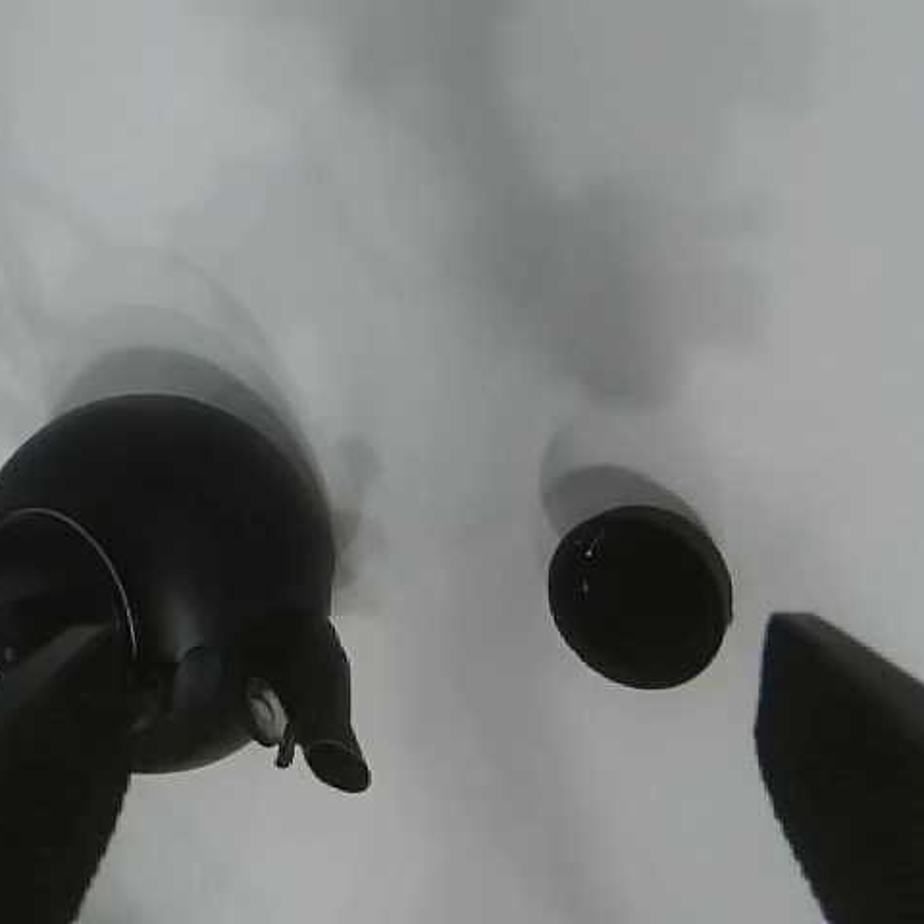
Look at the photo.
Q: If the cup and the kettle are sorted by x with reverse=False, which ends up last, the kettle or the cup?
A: The cup
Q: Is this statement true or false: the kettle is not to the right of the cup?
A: True
